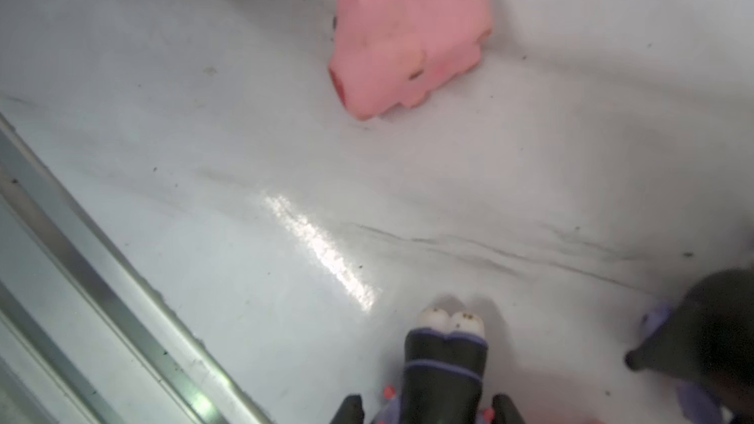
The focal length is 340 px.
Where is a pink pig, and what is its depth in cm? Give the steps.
Position in the image: (414, 19)
Endpoints: (335, 34), (492, 23)
Apparent size = sqrt((492 - 335)**2 + (34 - 23)**2) = 157 px
True size ~ 3.8 cm
Depth = focal length * true size / apparent size = 340 * 3.8 / 157 = 8.2 cm
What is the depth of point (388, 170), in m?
0.106
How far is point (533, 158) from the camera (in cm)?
10.3
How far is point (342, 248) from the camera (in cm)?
10.9
